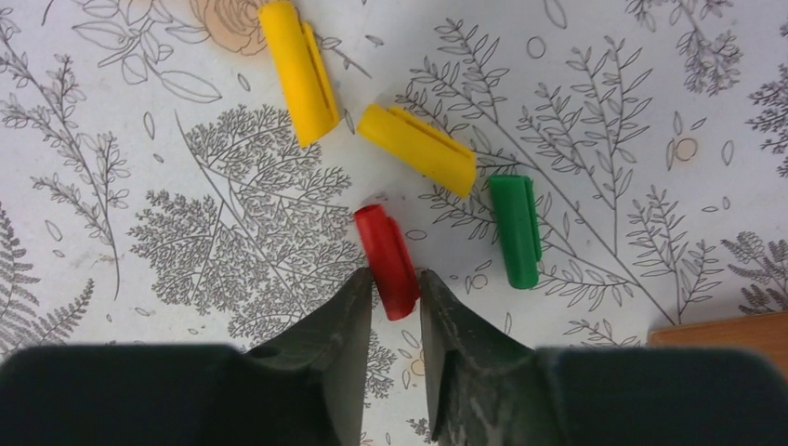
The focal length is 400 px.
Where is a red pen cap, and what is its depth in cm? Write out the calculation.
Position in the image: (378, 228)
Endpoints: (370, 205), (407, 314)
Span in the image = sqrt((407 - 370)**2 + (314 - 205)**2) = 115 px
Real span ~ 4.2 cm
Distance from the camera = focal length * real span / span in the image = 400 * 4.2 / 115 = 14.6 cm
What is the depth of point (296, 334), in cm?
8.6
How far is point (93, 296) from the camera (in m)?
0.160
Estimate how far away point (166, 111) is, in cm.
13.6
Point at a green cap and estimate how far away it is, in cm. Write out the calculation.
Position in the image: (510, 186)
Endpoints: (509, 176), (525, 288)
Span in the image = sqrt((525 - 509)**2 + (288 - 176)**2) = 113 px
Real span ~ 4.0 cm
Distance from the camera = focal length * real span / span in the image = 400 * 4.0 / 113 = 14.2 cm
